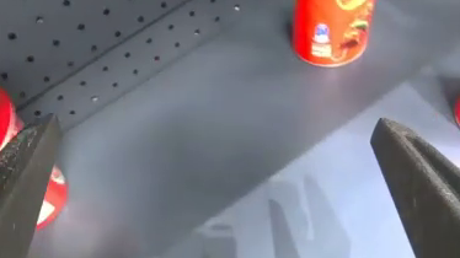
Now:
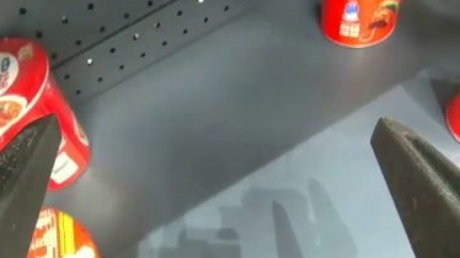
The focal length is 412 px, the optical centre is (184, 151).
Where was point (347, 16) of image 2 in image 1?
[318, 38]
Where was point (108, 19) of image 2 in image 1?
[76, 53]
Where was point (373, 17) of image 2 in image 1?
[343, 38]
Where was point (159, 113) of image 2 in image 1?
[134, 144]
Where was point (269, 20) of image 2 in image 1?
[241, 41]
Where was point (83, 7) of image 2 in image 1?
[47, 44]
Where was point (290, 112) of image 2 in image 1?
[267, 137]
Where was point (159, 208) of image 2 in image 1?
[138, 246]
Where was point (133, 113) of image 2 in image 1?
[108, 146]
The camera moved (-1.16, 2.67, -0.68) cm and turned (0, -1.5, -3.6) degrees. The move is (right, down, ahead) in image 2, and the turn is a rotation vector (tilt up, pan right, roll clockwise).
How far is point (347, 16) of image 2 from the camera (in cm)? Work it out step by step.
Match in image 1: (318, 38)
Lens distortion: small
With the camera's turn undone = (318, 38) rotated by (0, 1.5, 3.6) degrees = (337, 46)
Parallax in y = 46 - 16 = 30 px
Pixels from centre = 46 - 151 = -105 px
Depth = (focal length × move down - pixels from centre × move ahead) / parallax = (412 × 2.67 - (-105) × (-0.68)) / 30 = (1100.04 - 71.4) / 30 = 1028.64 / 30 = 34.3 cm
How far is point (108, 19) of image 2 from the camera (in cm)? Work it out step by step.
Match in image 1: (76, 53)
Lens distortion: small
With the camera's turn undone = (76, 53) rotated by (0, 1.5, 3.6) degrees = (94, 47)
Parallax in y = 47 - 19 = 28 px
Pixels from centre = 47 - 151 = -104 px
Depth = (focal length × move down - pixels from centre × move ahead) / parallax = (412 × 2.67 - (-104) × (-0.68)) / 28 = (1100.04 - 70.72) / 28 = 1029.32 / 28 = 36.8 cm
